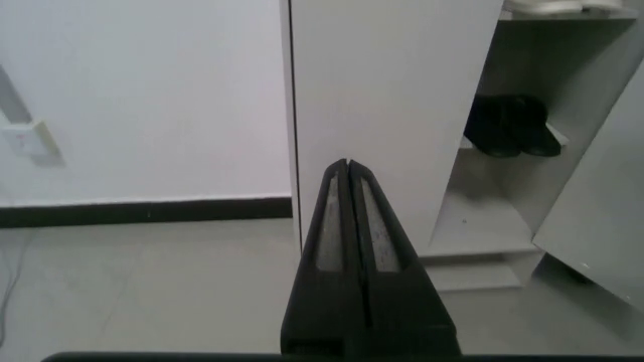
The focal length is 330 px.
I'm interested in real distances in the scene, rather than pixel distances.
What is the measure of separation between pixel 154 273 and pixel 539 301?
0.851 m

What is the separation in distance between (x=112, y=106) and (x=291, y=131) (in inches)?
18.33

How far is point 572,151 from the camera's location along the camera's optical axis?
555mm

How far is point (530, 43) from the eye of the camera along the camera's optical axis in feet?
2.127

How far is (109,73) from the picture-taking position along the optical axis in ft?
2.067

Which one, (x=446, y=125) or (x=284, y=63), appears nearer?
(x=284, y=63)

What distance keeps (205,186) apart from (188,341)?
0.341 meters

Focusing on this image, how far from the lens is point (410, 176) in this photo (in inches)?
19.63

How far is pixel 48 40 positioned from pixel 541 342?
1.082 m

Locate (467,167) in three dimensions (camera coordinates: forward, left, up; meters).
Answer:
(0.828, -0.366, 0.043)

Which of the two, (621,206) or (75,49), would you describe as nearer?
(621,206)

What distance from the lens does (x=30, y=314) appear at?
0.674 metres

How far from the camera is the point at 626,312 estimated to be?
0.697 meters

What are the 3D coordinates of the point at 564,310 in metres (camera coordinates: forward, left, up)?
(0.697, -0.515, -0.267)

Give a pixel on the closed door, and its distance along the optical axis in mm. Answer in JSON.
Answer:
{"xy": [391, 101], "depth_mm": 418}

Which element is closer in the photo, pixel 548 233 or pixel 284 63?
pixel 284 63

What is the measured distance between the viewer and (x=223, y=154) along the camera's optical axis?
2.466 ft

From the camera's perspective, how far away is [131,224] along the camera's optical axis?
84.3 cm
